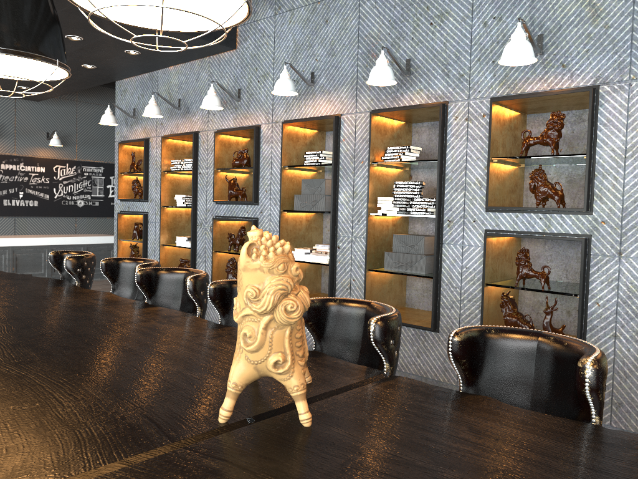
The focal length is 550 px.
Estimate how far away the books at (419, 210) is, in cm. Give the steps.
Endpoints: (406, 209), (435, 210)
Physical size ≈ 24.2 cm
Apparent size = √((435 - 406)² + (210 - 209)²) = 29 px
Distance from the camera = focal length × physical size / apparent size = 550 × 24.2 / 29 = 459.0 cm
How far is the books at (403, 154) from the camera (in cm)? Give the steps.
Endpoints: (384, 154), (419, 154)
Physical size ≈ 30.9 cm
Apparent size = 419 - 384 = 35 px
Distance from the camera = focal length × physical size / apparent size = 550 × 30.9 / 35 = 485.6 cm
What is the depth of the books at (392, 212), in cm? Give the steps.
Endpoints: (377, 212), (410, 212)
Physical size ≈ 28.7 cm
Apparent size = 410 - 377 = 33 px
Distance from the camera = focal length × physical size / apparent size = 550 × 28.7 / 33 = 478.3 cm
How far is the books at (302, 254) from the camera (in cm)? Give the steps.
Endpoints: (294, 257), (310, 254)
Physical size ≈ 16.1 cm
Apparent size = √((310 - 294)² + (257 - 254)²) = 16 px
Distance from the camera = focal length × physical size / apparent size = 550 × 16.1 / 16 = 553.4 cm
